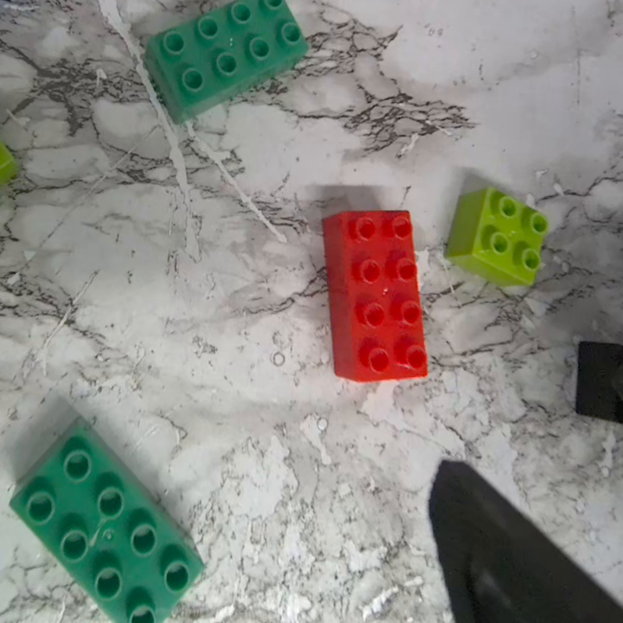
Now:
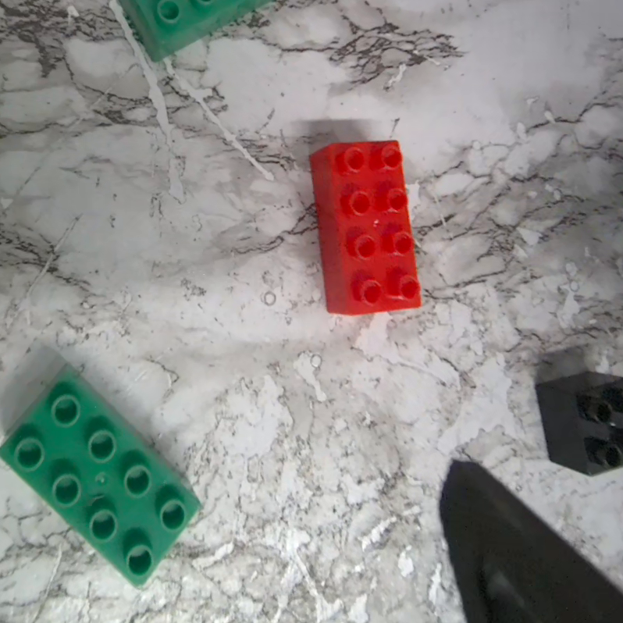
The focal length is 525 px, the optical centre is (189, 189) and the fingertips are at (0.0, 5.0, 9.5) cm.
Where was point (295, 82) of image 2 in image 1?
[310, 147]
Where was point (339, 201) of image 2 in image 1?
[350, 268]
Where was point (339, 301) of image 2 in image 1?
[347, 366]
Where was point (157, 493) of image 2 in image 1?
[162, 553]
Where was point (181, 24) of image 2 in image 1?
[204, 92]
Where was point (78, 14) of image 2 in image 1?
[106, 76]
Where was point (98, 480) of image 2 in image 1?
[105, 536]
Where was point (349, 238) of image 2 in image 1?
[359, 304]
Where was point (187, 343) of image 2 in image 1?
[197, 400]
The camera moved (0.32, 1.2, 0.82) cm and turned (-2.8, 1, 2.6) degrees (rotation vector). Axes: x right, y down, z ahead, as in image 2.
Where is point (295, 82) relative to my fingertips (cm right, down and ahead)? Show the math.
Same point in image 1: (310, 147)
Lens distortion: small, but non-square pixels can throw off triangulation
Estimated depth ≈ 22.6 cm
Right of the camera ≈ 4.6 cm
Down from the camera ≈ -4.3 cm
Offset = (right, down, depth) - fingertips = (4.6, -4.3, 22.6) - (0.0, 5.0, 9.5) = (4.6, -9.3, 13.1) cm
Would closing now pinch that exact spot? no
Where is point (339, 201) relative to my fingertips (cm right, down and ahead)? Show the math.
Same point in image 1: (350, 268)
Lens distortion: small, but non-square pixels can throw off triangulation
Estimated depth ≈ 20.2 cm
Right of the camera = (x - centre x) · depth / focal length = (339 - 189) · 20.2 / 525 = 5.8 cm
Down from the camera = (y - centre y) · depth / focal length = (201 - 189) · 20.2 / 525 = 0.5 cm
Offset = (right, down, depth) - fingertips = (5.8, 0.5, 20.2) - (0.0, 5.0, 9.5) = (5.8, -4.5, 10.7) cm
Would closing now pinch that exact spot? no
